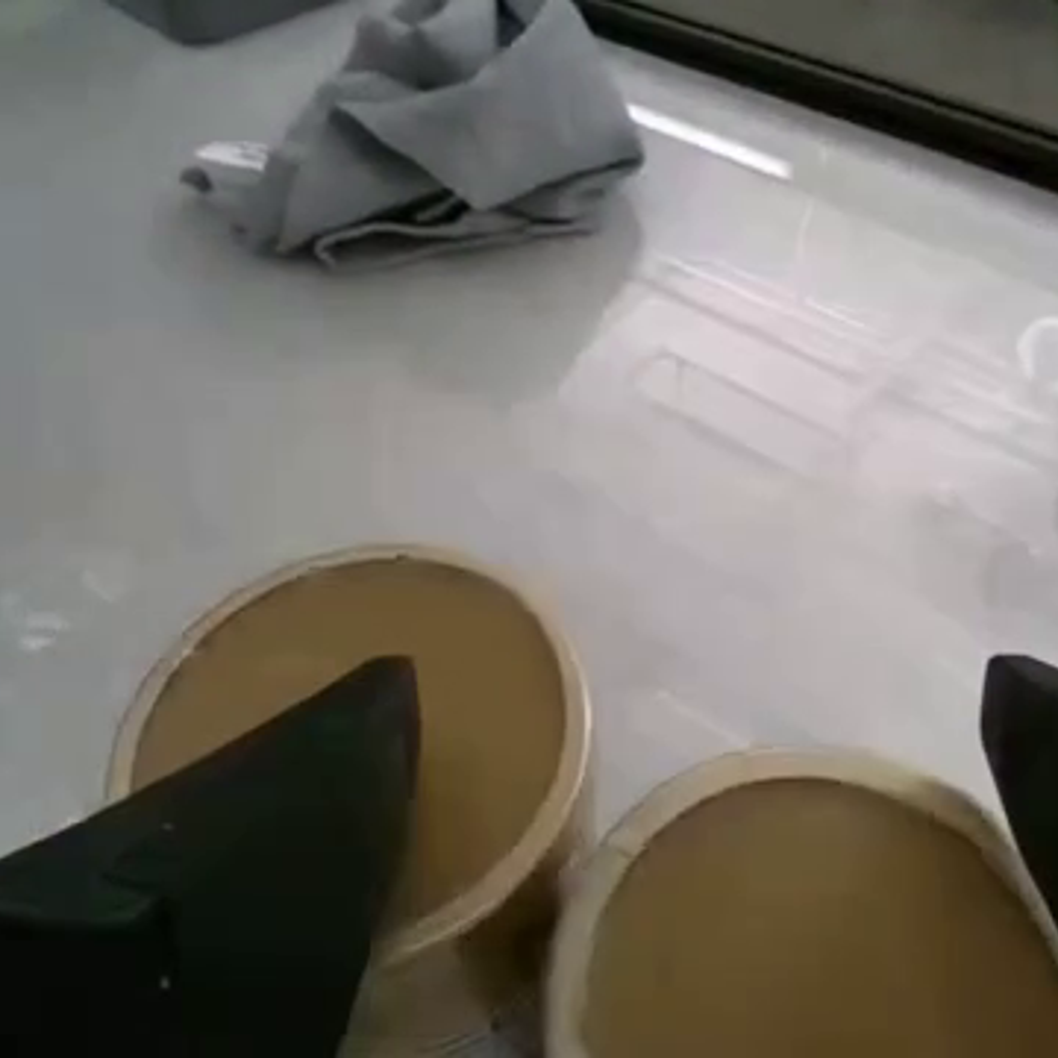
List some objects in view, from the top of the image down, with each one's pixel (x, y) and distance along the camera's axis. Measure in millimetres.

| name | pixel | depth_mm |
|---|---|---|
| gray cloth | [445, 124] | 331 |
| jar with tan lid | [498, 812] | 123 |

